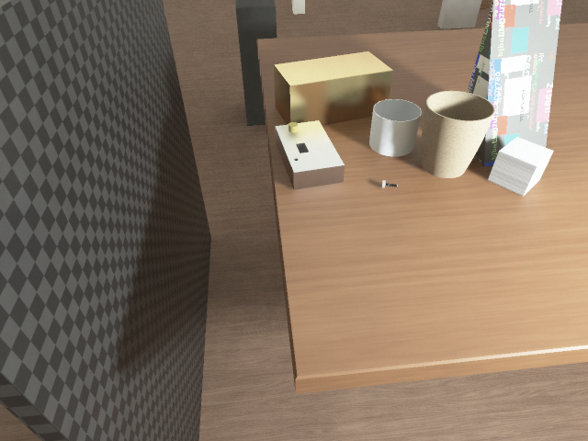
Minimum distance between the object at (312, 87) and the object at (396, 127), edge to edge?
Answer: ~2 inches
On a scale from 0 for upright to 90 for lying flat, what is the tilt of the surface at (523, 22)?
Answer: ~22°
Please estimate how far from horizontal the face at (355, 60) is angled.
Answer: ~0°
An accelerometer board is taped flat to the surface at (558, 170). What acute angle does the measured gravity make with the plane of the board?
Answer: ~90°
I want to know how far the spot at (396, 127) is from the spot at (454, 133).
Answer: ~3 inches
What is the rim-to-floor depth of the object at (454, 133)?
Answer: ~3 inches
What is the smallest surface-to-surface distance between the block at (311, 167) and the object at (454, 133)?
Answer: ~4 inches
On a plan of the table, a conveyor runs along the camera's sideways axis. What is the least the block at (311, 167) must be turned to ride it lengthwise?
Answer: ~77°
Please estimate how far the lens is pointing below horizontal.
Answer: ~42°
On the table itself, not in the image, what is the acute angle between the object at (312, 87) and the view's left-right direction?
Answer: ~19°
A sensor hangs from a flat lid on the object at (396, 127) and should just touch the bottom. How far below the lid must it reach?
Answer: ~2 inches
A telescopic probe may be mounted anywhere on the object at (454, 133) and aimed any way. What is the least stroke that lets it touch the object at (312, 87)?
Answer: ~5 inches
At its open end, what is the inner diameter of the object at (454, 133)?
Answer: ~3 inches
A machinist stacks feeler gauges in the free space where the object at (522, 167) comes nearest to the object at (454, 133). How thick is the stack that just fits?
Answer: ~1 inch
